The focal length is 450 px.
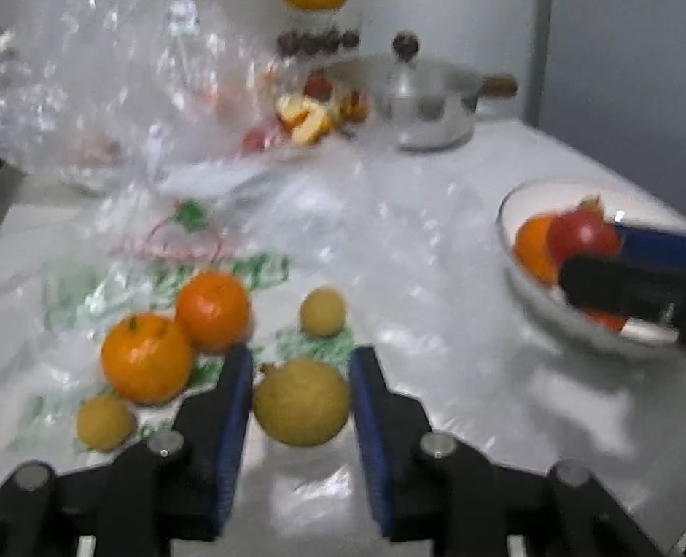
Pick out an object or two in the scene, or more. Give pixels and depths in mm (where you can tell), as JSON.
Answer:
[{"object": "small yellow fruit", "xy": [302, 410], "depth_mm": 112}, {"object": "plastic bag", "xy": [170, 289]}]

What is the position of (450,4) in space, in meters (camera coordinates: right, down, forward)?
(0.204, -0.482, 0.673)

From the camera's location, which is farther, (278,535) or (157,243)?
(157,243)

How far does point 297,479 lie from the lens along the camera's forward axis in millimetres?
172

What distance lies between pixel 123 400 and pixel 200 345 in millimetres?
48

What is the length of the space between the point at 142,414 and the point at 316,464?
8.5cm

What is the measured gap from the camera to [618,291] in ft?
0.365

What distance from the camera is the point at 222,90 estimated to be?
0.334m

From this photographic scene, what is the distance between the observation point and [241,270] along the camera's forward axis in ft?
0.889

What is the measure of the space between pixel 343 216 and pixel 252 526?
19.0 centimetres

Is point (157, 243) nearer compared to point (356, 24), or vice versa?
point (157, 243)

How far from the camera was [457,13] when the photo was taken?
691 mm

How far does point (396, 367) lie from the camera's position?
217 mm

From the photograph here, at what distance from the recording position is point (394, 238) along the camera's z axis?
10.60 inches

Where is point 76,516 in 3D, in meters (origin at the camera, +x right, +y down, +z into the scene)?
(-0.046, 0.044, 0.061)

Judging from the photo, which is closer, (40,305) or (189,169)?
(40,305)

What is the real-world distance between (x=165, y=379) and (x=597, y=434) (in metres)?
0.206

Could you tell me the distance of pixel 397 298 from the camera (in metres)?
0.248
